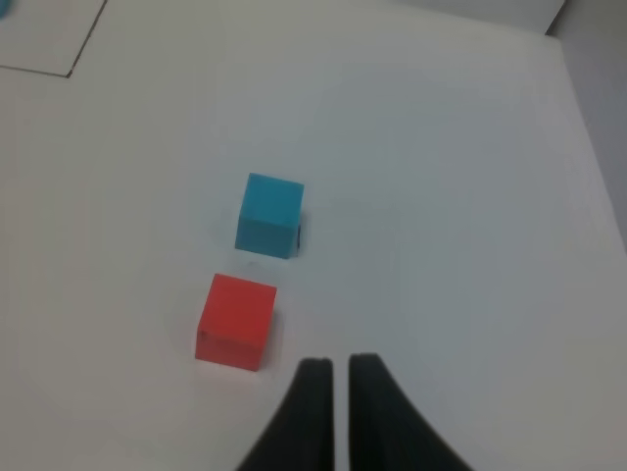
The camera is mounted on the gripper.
[request] How far forward until the jaws are level with the red cube @ (236, 320)? Use a full sentence.
[reply] Only counting the approach direction, the red cube @ (236, 320) is forward of the fingertip plane by 21.1 centimetres.
[request] Is the light blue cube @ (271, 214) to your left, gripper-wise? (yes/no)
[reply] yes
[request] What lateral offset separates the red cube @ (236, 320) from the gripper's fingertips? Use a full sentence.
[reply] The horizontal offset in the image from the tool tip to the red cube @ (236, 320) is 4.3 centimetres to the left.
[request] How far ahead along the tool axis is the light blue cube @ (271, 214) from the TCP? Use a full sentence.
[reply] To be level with the light blue cube @ (271, 214), the gripper must still advance 28.6 centimetres.
